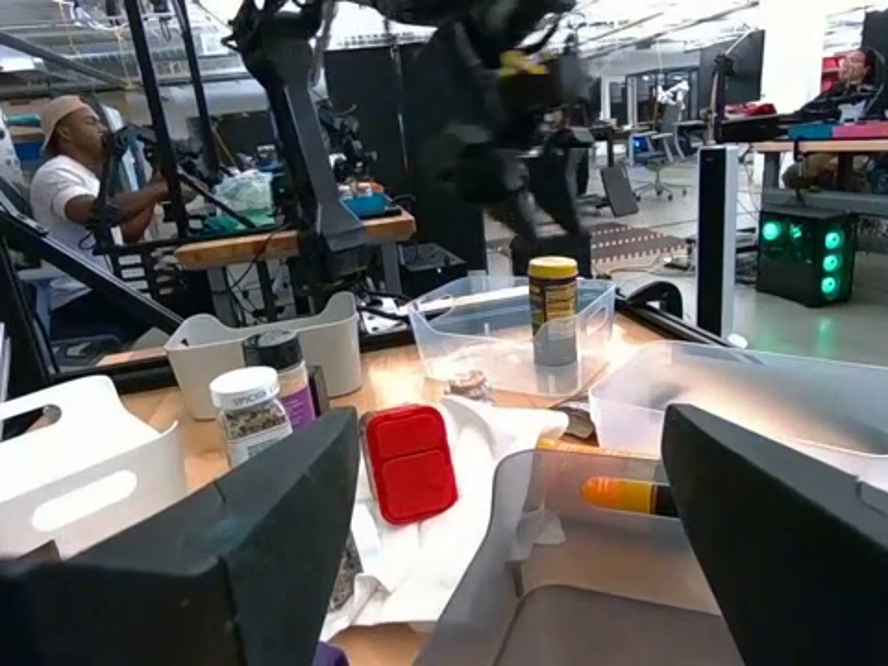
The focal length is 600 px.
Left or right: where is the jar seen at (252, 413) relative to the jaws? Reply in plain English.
To center on the jar seen at (252, 413), the arm must translate left.
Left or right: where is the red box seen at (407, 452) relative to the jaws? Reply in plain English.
To center on the red box seen at (407, 452), the arm must translate left.
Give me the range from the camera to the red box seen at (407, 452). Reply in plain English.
Measured from the camera, the red box seen at (407, 452) is 0.359m away.
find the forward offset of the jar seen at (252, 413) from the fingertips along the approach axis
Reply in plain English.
The forward distance from the fingertips along the gripper's axis to the jar seen at (252, 413) is 0.259m.
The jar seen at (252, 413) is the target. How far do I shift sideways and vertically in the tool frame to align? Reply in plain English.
The in-plane displacement from the gripper axis to the jar seen at (252, 413) amounts to 0.146m left and 0.134m down.
